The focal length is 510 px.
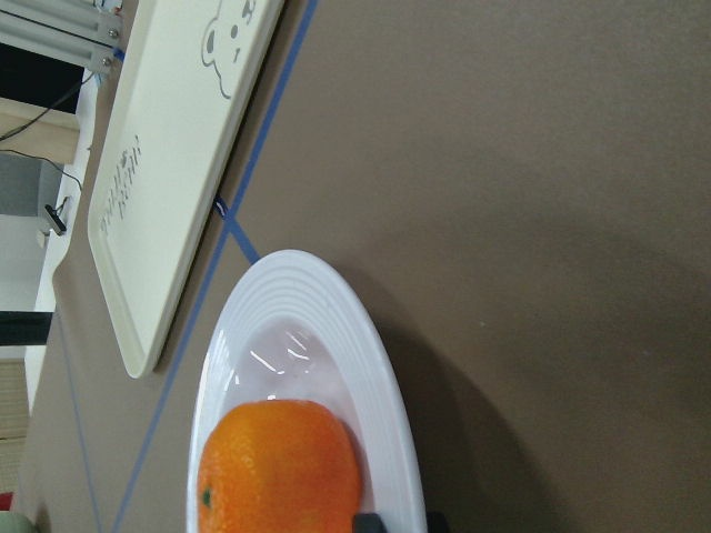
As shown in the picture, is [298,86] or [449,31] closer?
[449,31]

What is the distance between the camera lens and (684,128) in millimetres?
140

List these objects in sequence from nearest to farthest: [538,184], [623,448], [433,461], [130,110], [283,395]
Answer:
[623,448] < [538,184] < [433,461] < [283,395] < [130,110]

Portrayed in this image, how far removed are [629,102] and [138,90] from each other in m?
0.489

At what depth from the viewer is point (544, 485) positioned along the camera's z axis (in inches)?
6.43

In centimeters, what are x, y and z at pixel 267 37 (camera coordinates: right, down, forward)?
(-5.4, -13.7, 31.0)

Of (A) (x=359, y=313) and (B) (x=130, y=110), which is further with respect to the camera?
(B) (x=130, y=110)

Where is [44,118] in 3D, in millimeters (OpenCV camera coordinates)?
(-719, -339, 1181)

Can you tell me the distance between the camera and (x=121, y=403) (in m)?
0.495

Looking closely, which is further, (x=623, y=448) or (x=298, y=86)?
(x=298, y=86)

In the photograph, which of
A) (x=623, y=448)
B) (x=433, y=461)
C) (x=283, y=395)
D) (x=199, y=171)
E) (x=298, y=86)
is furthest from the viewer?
(x=199, y=171)

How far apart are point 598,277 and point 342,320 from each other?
0.082m

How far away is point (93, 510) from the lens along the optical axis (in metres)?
0.543

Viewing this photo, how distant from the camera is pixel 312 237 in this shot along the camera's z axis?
27.1cm

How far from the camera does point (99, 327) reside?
1.877ft

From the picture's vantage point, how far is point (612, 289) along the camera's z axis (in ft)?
0.498

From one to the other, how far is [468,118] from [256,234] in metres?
0.163

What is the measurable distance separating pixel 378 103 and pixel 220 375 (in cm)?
15.7

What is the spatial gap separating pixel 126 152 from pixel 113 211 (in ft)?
0.218

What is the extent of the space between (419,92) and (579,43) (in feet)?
0.230

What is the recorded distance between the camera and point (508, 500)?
0.173 m

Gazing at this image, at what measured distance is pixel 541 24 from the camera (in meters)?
0.177

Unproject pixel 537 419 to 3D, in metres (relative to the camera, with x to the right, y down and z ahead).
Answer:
(0.059, 0.050, 0.167)
